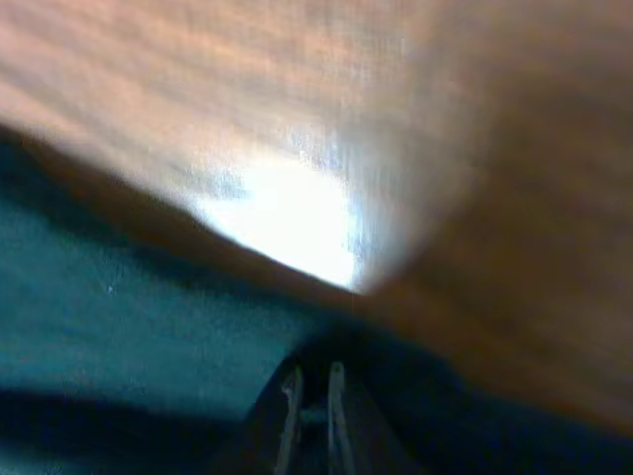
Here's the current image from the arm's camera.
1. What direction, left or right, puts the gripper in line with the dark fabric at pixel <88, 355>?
left
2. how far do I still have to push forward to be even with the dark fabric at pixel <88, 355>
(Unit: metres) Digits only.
0.020
